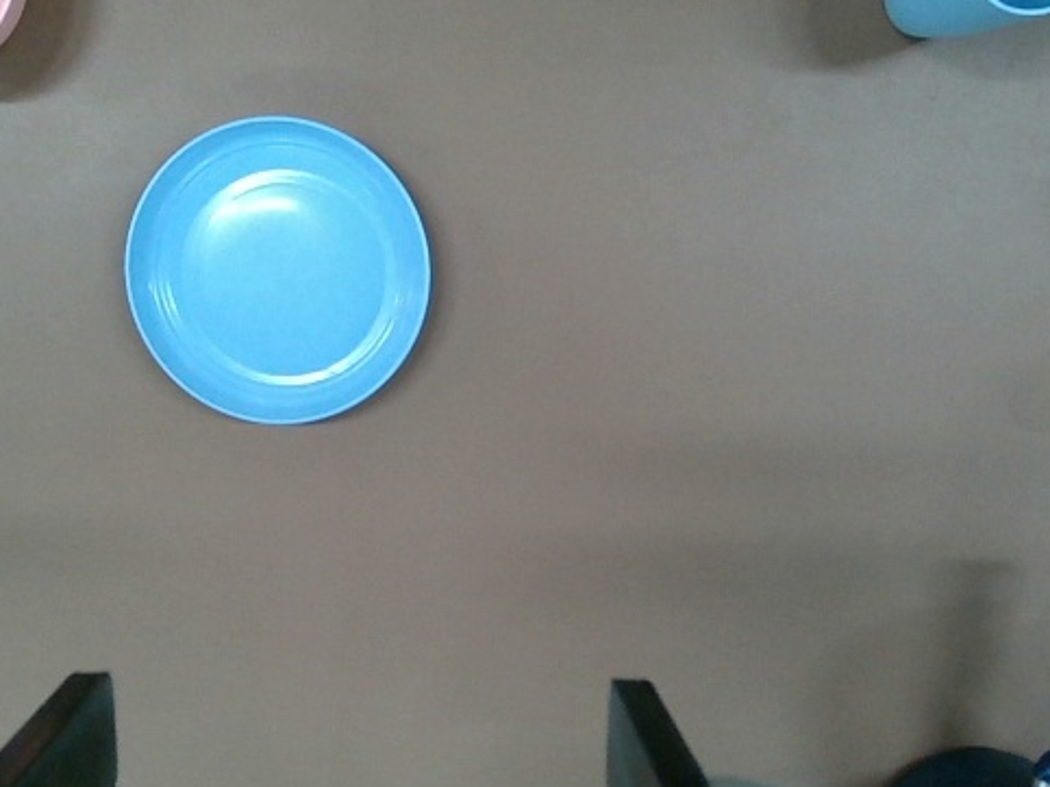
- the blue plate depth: 0.561 m
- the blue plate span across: 0.198 m
